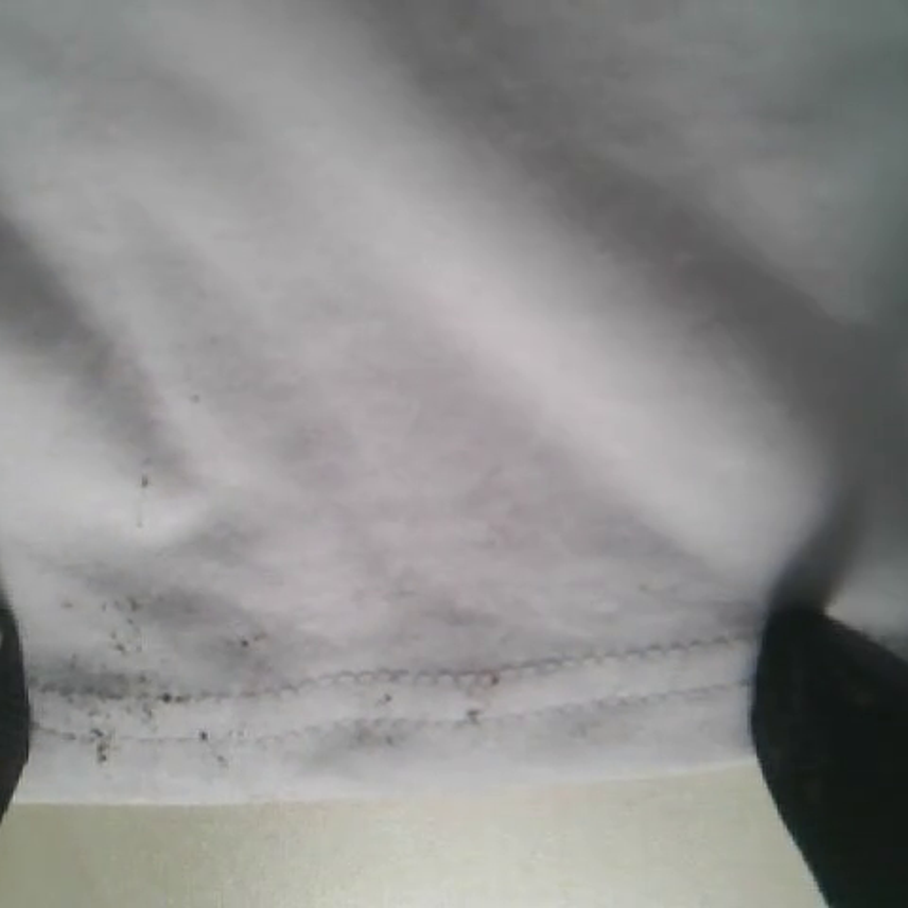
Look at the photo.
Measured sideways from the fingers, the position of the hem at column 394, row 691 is 1 millimetre left.
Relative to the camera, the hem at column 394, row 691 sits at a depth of 124 millimetres.
